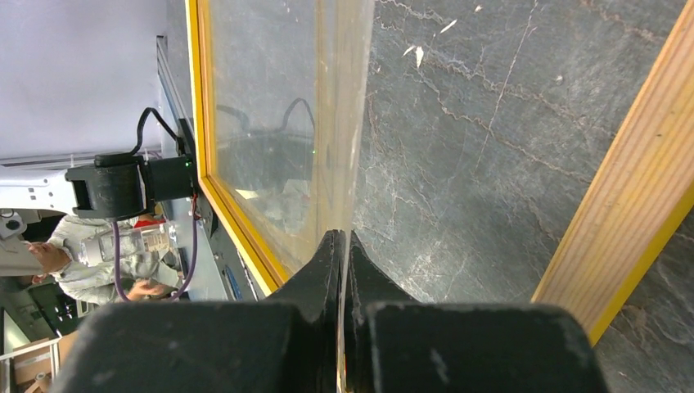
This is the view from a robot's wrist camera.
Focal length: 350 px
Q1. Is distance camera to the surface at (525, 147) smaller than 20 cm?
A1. yes

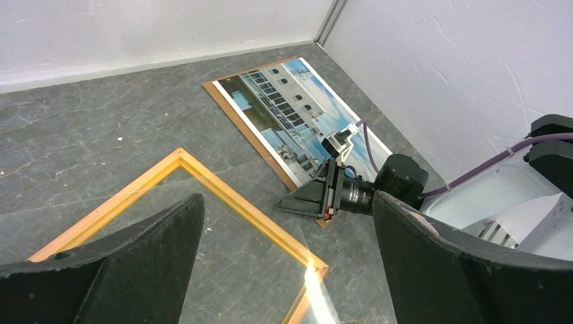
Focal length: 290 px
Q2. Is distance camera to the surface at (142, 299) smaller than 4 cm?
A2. no

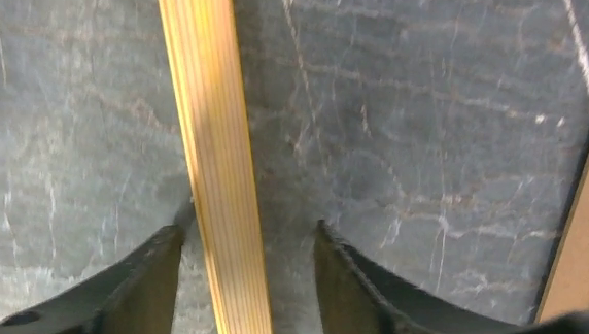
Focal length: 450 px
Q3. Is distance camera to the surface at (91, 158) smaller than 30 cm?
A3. yes

